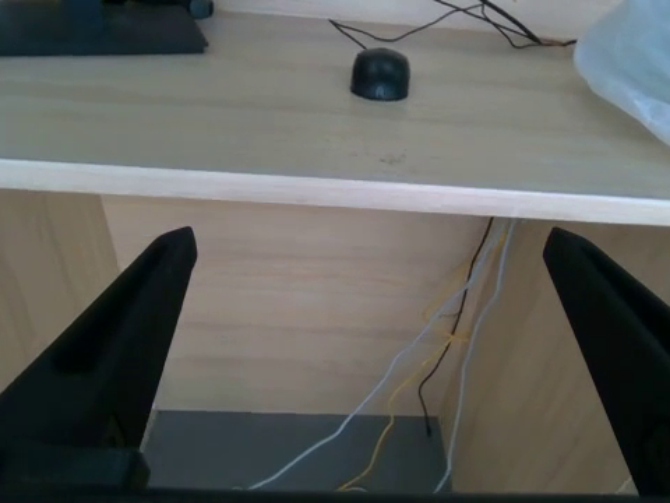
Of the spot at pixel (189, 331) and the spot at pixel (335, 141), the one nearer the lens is the spot at pixel (335, 141).
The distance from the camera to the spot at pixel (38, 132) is 286 mm.
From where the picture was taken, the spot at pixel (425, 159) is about 290 mm away.
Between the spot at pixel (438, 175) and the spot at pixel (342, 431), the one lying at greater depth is the spot at pixel (342, 431).
